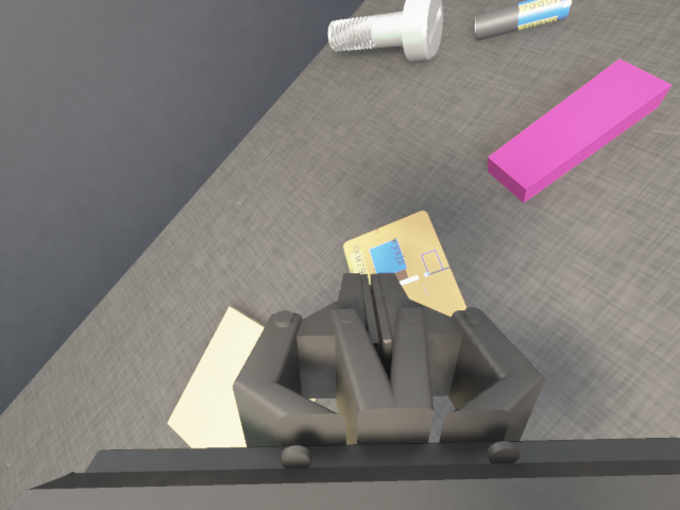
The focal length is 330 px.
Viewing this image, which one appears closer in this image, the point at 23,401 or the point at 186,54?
the point at 23,401

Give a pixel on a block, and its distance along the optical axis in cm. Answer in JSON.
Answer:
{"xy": [576, 129], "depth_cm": 16.1}

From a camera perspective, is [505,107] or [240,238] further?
[240,238]

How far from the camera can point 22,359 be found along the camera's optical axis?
604 mm

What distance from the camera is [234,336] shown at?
207 millimetres

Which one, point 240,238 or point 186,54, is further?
point 186,54

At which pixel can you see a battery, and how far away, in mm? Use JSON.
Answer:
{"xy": [520, 17], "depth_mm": 199}

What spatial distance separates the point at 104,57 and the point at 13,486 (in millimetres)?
475

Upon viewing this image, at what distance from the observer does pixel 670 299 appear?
13.7 centimetres

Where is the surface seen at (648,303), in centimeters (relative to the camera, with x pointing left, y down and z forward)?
(-13.0, 2.0, 13.9)

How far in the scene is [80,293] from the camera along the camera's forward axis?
0.601 meters

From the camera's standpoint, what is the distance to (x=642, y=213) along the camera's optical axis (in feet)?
0.495

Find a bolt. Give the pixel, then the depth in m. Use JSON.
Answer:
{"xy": [393, 30], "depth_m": 0.217}

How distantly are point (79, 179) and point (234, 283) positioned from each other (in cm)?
43.3

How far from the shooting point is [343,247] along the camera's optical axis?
0.674ft

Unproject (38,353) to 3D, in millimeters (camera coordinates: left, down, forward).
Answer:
(563, 184, 617)

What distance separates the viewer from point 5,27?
365 mm

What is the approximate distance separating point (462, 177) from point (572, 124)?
0.181 ft

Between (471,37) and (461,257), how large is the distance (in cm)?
15.6

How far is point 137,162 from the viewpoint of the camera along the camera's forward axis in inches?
21.02
